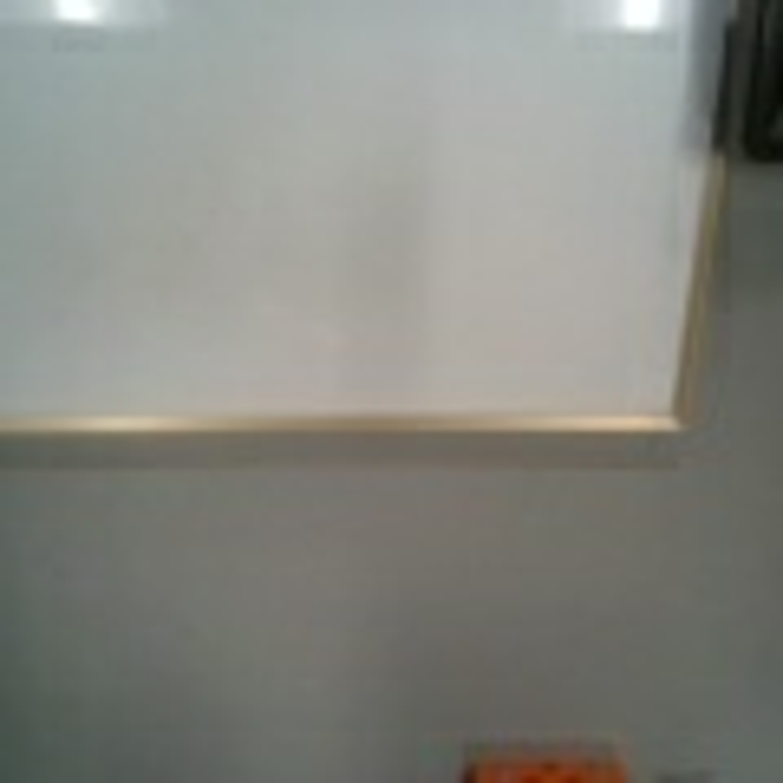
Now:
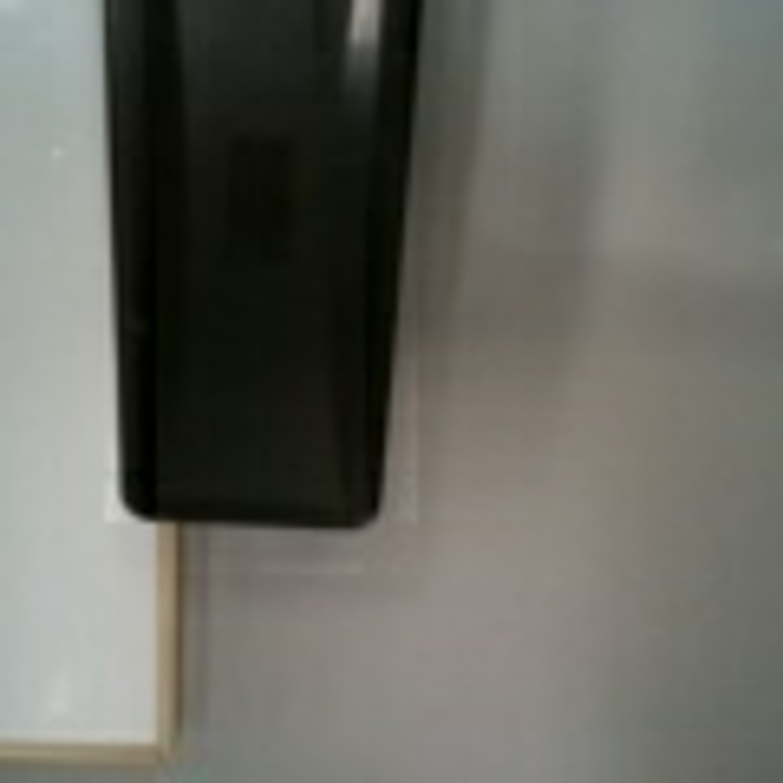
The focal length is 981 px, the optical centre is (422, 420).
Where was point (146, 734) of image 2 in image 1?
[666, 405]
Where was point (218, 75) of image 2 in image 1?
out of view
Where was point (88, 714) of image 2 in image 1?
[624, 388]
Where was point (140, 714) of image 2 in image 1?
[663, 387]
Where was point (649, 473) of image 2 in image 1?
out of view
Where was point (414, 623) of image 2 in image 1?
out of view
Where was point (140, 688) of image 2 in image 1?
[665, 364]
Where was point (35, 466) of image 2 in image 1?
[609, 172]
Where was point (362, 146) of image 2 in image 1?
out of view
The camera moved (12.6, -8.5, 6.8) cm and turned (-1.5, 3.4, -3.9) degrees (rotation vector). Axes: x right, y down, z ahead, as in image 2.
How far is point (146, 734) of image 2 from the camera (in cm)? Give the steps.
In image 1: (666, 405)
Lens distortion: small
Corrected for the turn = (666, 405) rotated by (1.5, -3.4, 3.9) degrees = (606, 394)
Disparity in x = 606 - 146 = 460 px
Pixels from centre = 606 - 422 = 184 px
Depth = (focal length * move right - pixels from centre * move ahead) / disparity = (981 * 12.6 - 184 * 6.8) / 460 = (12360.6 - 1251.2) / 460 = 11109.4 / 460 = 24.2 cm
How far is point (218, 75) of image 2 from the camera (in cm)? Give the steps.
In image 1: out of view, so can't triangulate
Estimated depth ≈ 15.4 cm
